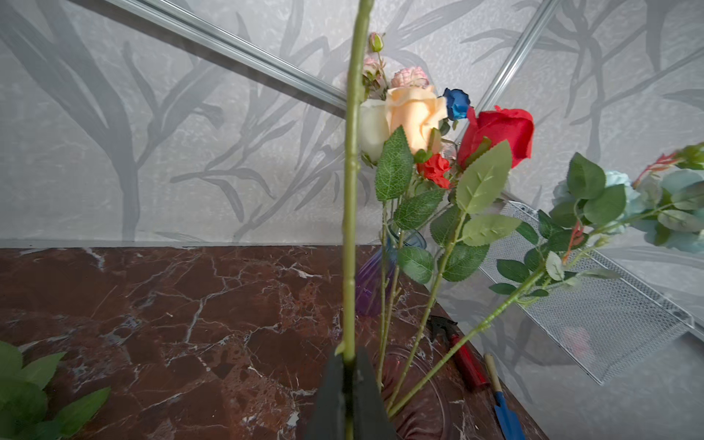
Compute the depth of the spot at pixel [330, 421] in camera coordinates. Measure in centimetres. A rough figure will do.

6 centimetres

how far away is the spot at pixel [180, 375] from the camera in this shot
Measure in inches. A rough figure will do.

14 inches

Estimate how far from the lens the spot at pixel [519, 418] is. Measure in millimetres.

579 millimetres

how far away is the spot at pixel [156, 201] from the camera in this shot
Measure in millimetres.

488 millimetres

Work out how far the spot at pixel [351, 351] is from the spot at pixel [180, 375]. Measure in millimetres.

407 millimetres

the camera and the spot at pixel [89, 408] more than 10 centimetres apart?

yep

